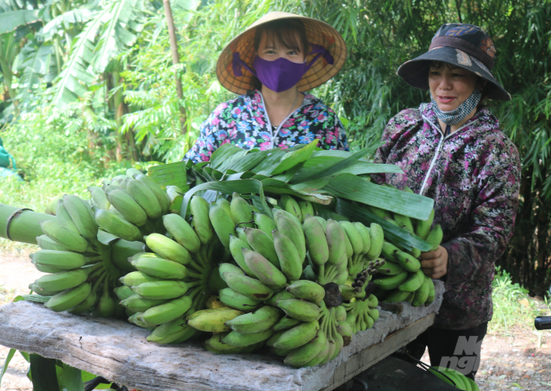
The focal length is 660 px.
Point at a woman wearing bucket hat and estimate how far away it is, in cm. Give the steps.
Pixel: (456, 184)
Endpoints: (451, 23), (466, 374)
Size in pixels = √((466 − 451)² + (374 − 23)²) = 351 px
Physical size ≈ 115.1 cm
Distance from the camera = focal length × physical size ÷ size in pixels = 660 × 115.1 ÷ 351 = 216.4 cm
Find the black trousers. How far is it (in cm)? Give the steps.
Pixel: (451, 348)
Endpoints: (406, 346), (480, 350)
Size in pixels = √((480 − 406)² + (350 − 346)²) = 74 px
Physical size ≈ 25.8 cm
Distance from the camera = focal length × physical size ÷ size in pixels = 660 × 25.8 ÷ 74 = 230.1 cm
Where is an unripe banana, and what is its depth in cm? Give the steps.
Pixel: (161, 290)
Endpoints: (132, 290), (187, 288)
Size in pixels = √((187 − 132)² + (290 − 288)²) = 55 px
Physical size ≈ 12.8 cm
Distance from the camera = focal length × physical size ÷ size in pixels = 660 × 12.8 ÷ 55 = 153.6 cm
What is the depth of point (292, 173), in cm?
185.4
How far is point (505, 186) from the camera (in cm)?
203.7
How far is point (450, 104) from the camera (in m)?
2.161
